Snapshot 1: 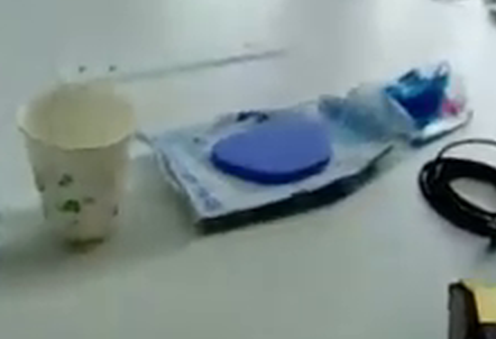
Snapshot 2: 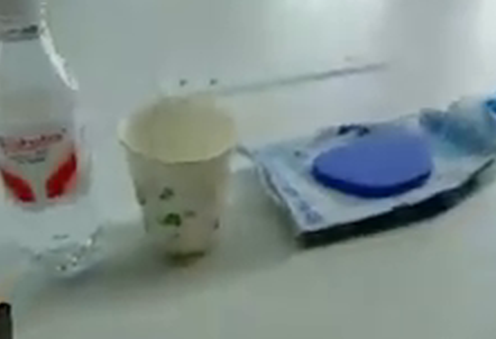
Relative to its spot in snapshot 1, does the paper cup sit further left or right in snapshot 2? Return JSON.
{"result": "right"}
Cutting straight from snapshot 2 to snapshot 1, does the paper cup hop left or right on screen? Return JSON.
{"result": "left"}
